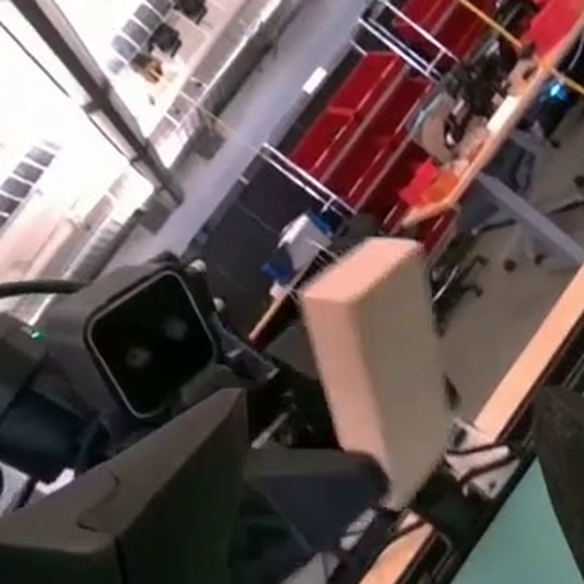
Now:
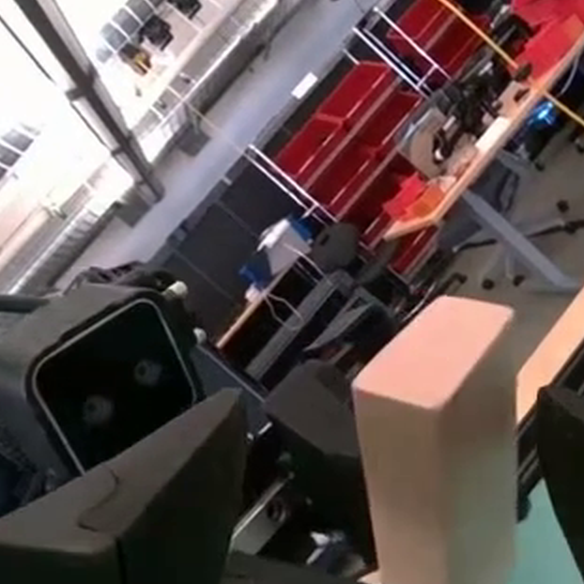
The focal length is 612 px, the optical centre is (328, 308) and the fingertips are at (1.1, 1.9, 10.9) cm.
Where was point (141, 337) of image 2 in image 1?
[169, 300]
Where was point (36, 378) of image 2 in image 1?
[91, 332]
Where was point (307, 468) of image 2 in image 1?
[305, 401]
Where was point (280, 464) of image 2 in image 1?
[284, 398]
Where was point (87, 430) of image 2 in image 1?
[131, 373]
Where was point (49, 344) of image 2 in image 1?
[99, 304]
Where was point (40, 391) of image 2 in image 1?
[94, 343]
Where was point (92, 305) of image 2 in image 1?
[128, 278]
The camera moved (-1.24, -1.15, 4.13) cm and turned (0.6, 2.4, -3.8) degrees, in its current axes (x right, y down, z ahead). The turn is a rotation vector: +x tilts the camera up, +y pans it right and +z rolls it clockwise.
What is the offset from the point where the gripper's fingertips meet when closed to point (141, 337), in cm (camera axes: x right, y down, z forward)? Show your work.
In image 1: (169, 300)
Lens distortion: small
Corrected for the turn = (169, 300) rotated by (-0.6, -2.4, 3.8) degrees = (142, 295)
Shift in y = 295 - 337 = -42 px
Pixels from centre = 295 - 308 = -13 px
Depth = (focal length × move down - pixels from centre × move ahead) / shift = (612 × (-1.15) - (-13) × 4.13) / (-42) = (-703.8 - (-53.69)) / (-42) = -650.11 / (-42) = 15.5 cm
Right of the camera = (x - centre x) × depth / focal length = (141 - 328) × 15.5 / 612 = -4.7 cm
Down from the camera = (y - centre y) × depth / focal length = (337 - 308) × 15.5 / 612 = 0.7 cm
Offset = (right, down, depth) - fingertips = (-4.7, 0.7, 15.5) - (1.1, 1.9, 10.9) = (-5.8, -1.2, 4.6) cm
Between the fingers? no
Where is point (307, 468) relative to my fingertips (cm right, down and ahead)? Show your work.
In image 1: (305, 401)
Lens distortion: small
Corrected for the turn = (305, 401) rotated by (-0.6, -2.4, 3.8) degrees = (273, 405)
Shift in y = 405 - 468 = -63 px
Pixels from centre = 405 - 308 = 97 px
Depth = (focal length × move down - pixels from centre × move ahead) / shift = (612 × (-1.15) - 97 × 4.13) / (-63) = (-703.8 - 400.61) / (-63) = -1104.41 / (-63) = 17.5 cm
Right of the camera = (x - centre x) × depth / focal length = (307 - 328) × 17.5 / 612 = -0.6 cm
Down from the camera = (y - centre y) × depth / focal length = (468 - 308) × 17.5 / 612 = 4.6 cm
Offset = (right, down, depth) - fingertips = (-0.6, 4.6, 17.5) - (1.1, 1.9, 10.9) = (-1.7, 2.7, 6.6) cm
Between the fingers? no
